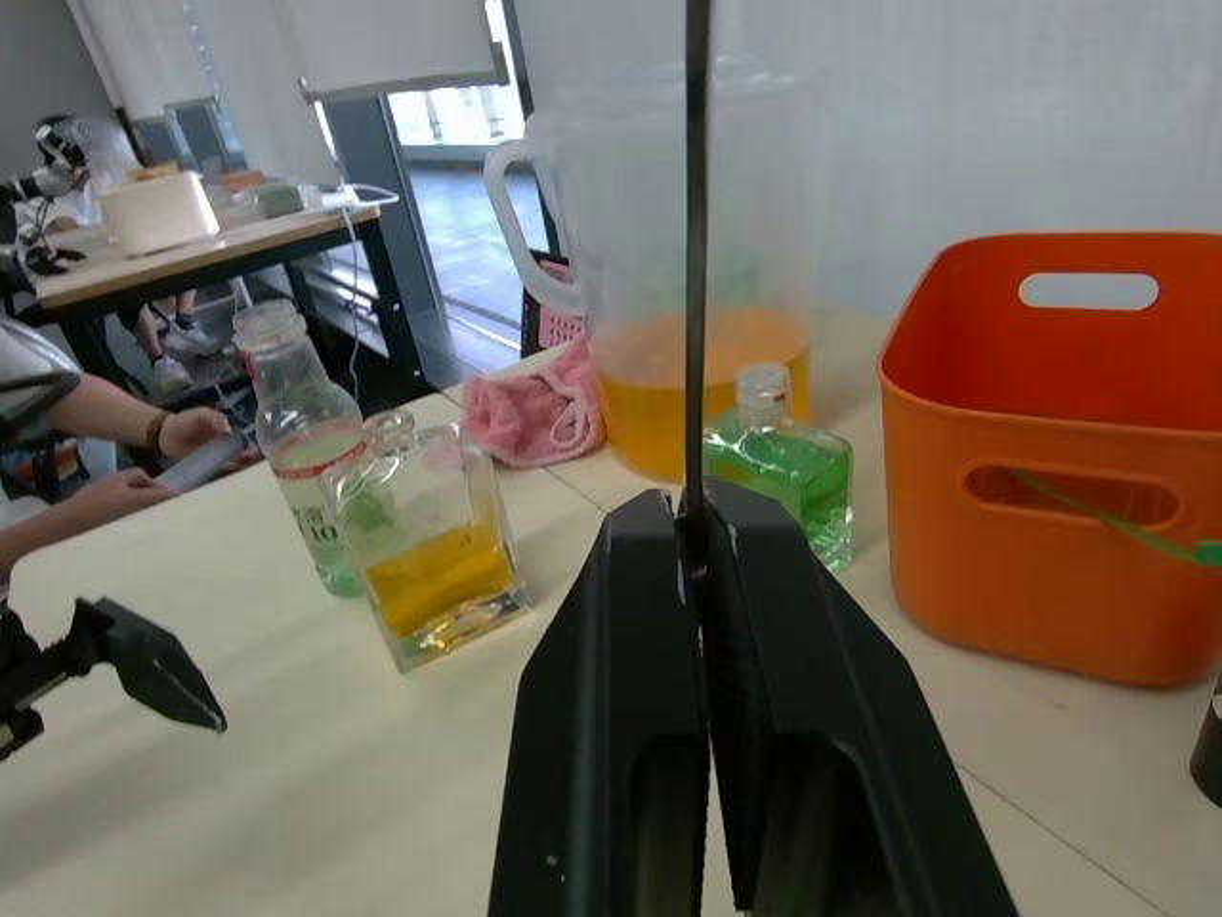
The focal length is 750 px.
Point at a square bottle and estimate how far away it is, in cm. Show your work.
Position in the image: (436, 545)
Edge pixels: (394, 430), (464, 642)
Size in pixels = sqrt((464 - 394)**2 + (642 - 430)**2) = 223 px
Actual size ~ 13.4 cm
Depth = focal length * actual size / size in pixels = 750 * 13.4 / 223 = 45.1 cm
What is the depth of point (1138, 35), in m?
0.598
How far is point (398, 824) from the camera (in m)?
0.347
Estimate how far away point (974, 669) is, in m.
0.374
